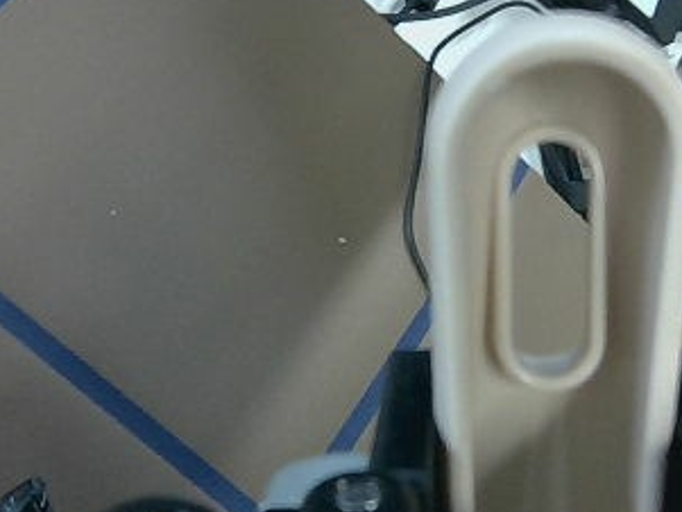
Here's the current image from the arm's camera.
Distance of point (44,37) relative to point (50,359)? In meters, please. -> 0.152 meters.
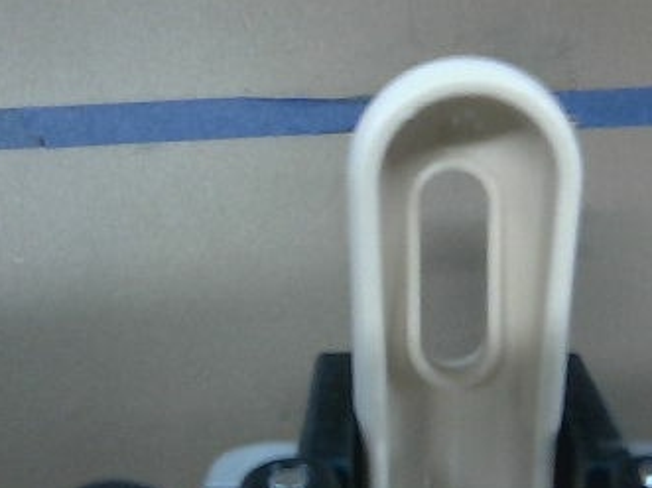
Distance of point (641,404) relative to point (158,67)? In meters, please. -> 0.146 meters.
